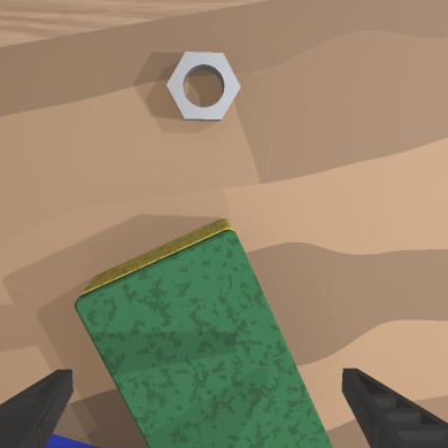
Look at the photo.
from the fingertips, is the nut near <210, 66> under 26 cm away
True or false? True.
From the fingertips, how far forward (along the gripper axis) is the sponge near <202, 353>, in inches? 1.2 in.
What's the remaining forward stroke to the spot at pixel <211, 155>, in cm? 6.8 cm.
